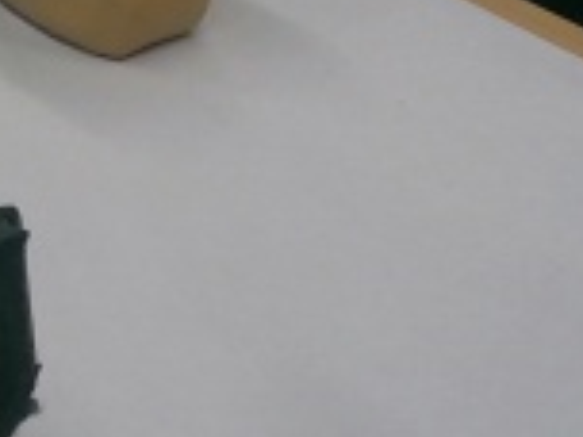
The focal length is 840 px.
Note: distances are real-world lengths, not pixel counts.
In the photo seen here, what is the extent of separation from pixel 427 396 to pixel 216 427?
53mm

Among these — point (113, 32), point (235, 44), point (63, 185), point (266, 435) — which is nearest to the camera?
point (266, 435)

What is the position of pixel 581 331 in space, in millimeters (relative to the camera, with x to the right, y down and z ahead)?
(82, 32, 235)

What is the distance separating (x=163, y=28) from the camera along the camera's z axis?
29.6 centimetres

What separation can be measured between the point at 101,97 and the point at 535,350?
0.513 ft

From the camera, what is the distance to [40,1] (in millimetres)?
287

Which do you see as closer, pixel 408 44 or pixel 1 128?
pixel 1 128

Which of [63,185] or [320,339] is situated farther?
[63,185]

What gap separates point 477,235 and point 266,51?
11.8 cm

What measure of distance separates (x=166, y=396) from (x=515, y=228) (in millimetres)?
135

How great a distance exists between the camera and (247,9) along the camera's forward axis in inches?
13.87

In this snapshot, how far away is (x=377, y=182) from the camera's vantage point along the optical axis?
10.71 inches

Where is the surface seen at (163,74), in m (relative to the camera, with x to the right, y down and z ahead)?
(-0.045, -0.051, 0.293)

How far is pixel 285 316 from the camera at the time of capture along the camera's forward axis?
21.4 cm

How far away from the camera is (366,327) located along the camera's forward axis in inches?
8.55

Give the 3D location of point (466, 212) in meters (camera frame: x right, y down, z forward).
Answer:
(0.057, -0.002, 0.269)

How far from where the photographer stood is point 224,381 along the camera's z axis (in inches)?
7.59

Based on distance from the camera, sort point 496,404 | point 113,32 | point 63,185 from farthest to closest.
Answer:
point 113,32 > point 63,185 > point 496,404

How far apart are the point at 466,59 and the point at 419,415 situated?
0.684 feet

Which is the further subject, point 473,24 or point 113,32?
point 473,24

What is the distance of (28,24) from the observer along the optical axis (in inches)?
11.80

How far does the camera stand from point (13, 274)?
0.09 m

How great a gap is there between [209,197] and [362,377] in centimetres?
7.3
